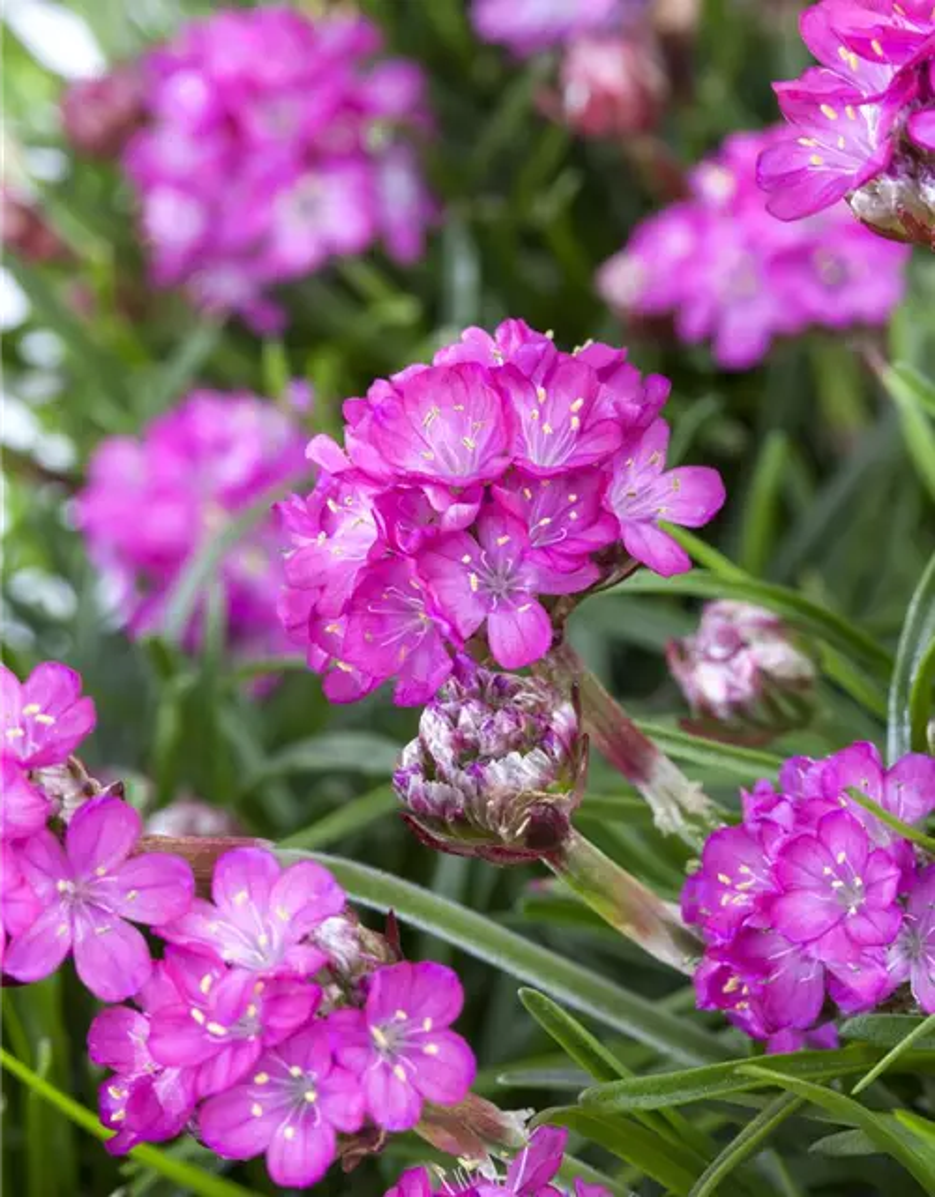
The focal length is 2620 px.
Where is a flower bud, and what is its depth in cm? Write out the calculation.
Position in the image: (494, 767)
Opposite edges: (453, 851), (537, 679)
Span in pixels = sqrt((537 - 453)^2 + (851 - 679)^2) = 191 px
Real span ≈ 1.0 cm
Distance from the camera = focal length * real span / span in pixels = 2620 * 1.0 / 191 = 13.7 cm
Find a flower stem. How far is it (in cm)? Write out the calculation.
Position in the image: (636, 754)
Opposite edges: (552, 651), (704, 836)
Span in pixels = sqrt((704 - 552)^2 + (836 - 651)^2) = 239 px
Real span ≈ 1.4 cm
Distance from the camera = focal length * real span / span in pixels = 2620 * 1.4 / 239 = 15.3 cm
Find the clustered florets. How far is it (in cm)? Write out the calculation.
Position in the image: (479, 507)
Opposite edges: (288, 627), (666, 391)
Span in pixels = sqrt((666 - 288)^2 + (627 - 391)^2) = 446 px
Real span ≈ 2.4 cm
Distance from the camera = focal length * real span / span in pixels = 2620 * 2.4 / 446 = 14.1 cm
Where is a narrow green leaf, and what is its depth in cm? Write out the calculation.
Position in the image: (524, 958)
Opposite edges: (285, 850), (719, 1059)
Span in pixels = sqrt((719 - 285)^2 + (1059 - 850)^2) = 482 px
Real span ≈ 2.9 cm
Distance from the camera = focal length * real span / span in pixels = 2620 * 2.9 / 482 = 15.8 cm
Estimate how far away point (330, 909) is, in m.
0.14
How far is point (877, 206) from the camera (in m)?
0.14
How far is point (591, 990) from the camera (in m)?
0.16
